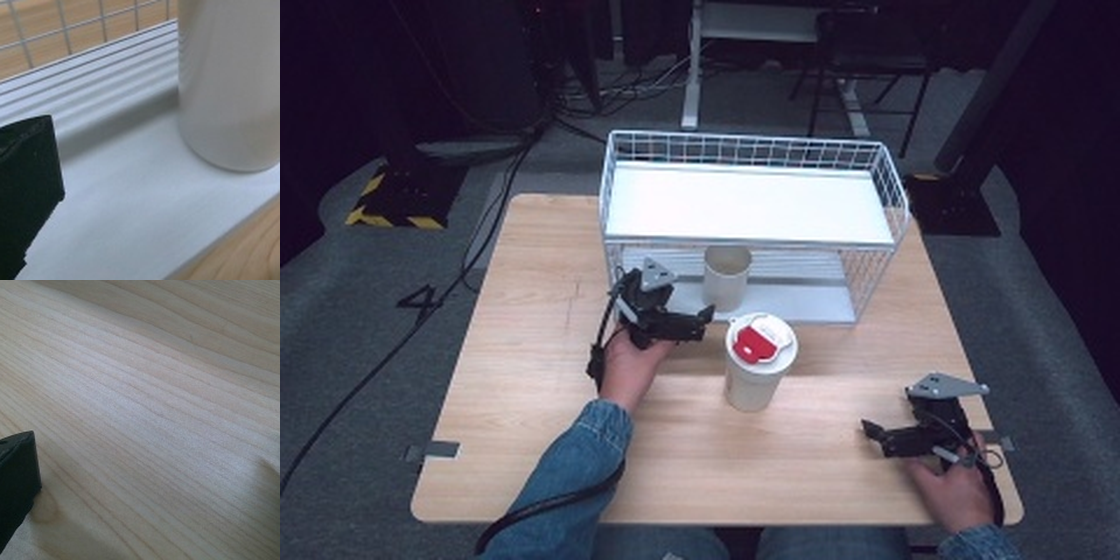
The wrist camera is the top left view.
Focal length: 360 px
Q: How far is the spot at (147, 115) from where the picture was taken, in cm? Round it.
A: 20
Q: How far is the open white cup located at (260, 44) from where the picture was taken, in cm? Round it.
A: 11
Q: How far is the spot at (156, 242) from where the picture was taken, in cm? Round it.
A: 16
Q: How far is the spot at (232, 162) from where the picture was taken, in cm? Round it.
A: 17
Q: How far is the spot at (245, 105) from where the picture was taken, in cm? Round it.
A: 14
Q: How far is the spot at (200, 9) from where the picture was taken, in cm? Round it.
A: 12
